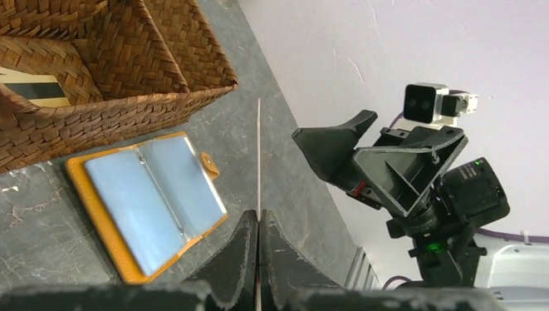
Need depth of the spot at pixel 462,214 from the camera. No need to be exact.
About 0.40 meters from the camera.
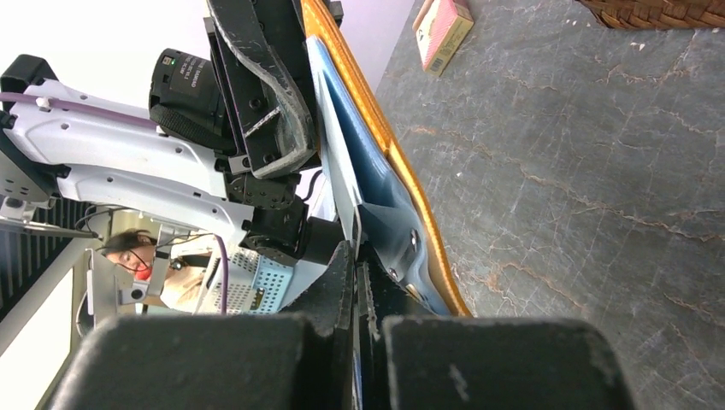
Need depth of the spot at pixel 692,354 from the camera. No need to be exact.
About 0.13 meters from the camera.
